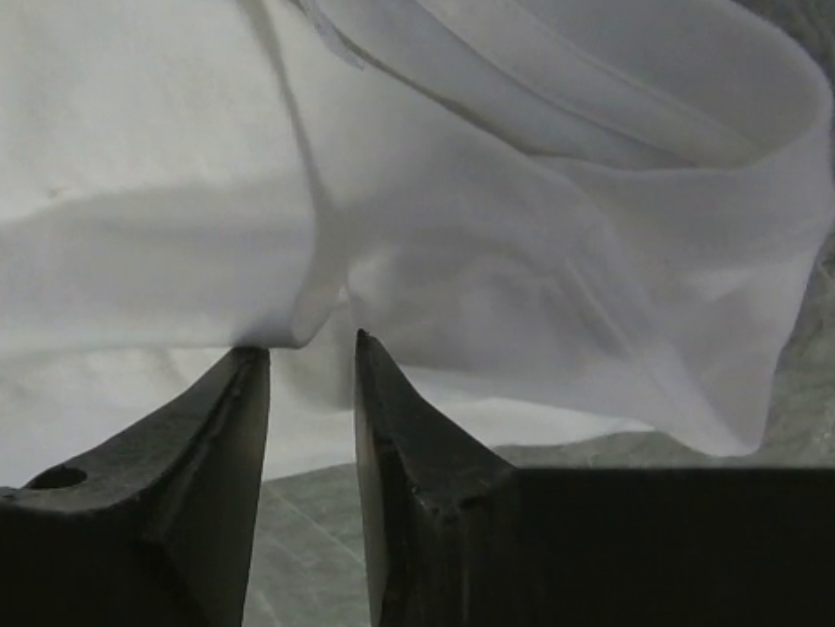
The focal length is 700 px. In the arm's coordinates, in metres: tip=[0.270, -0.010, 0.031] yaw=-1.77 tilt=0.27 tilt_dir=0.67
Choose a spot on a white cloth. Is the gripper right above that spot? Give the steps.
White cloth: at (64, 162)
Spot straight below the gripper: (318, 325)
Gap right in the image: about -0.056 m
Gap up in the image: about 0.033 m
Image right, in the arm's axes = (cos(yaw), sin(yaw)) = (cos(-1.77), sin(-1.77)) = (-0.198, -0.980)
Image up, in the arm's axes = (-sin(yaw), cos(yaw)) = (0.980, -0.198)
Move = gap right * image right + gap up * image up = -0.056 * (-0.198, -0.980) + 0.033 * (0.980, -0.198) = (0.043, 0.048) m
Goal = tip + move = (0.270, -0.010) + (0.043, 0.048) = (0.313, 0.038) m
Distance to move = sqrt(0.043^2 + 0.048^2) = 0.064 m
Lined up (within 0.02 m)? 0.064 >= 0.02, so no
